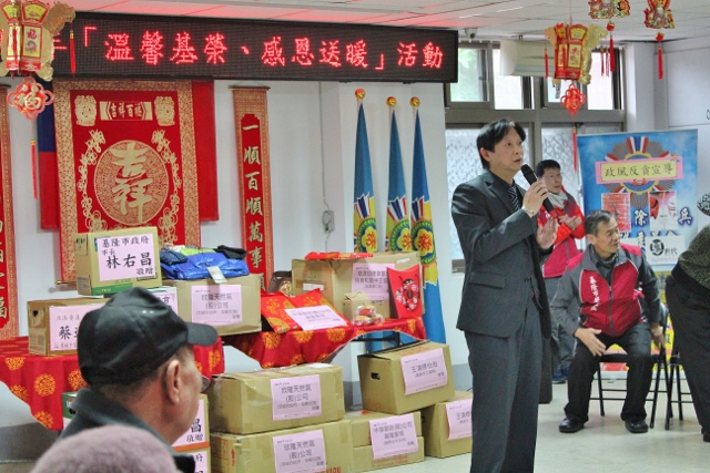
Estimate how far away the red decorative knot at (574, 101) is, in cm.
645.7
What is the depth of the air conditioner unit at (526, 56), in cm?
732.4
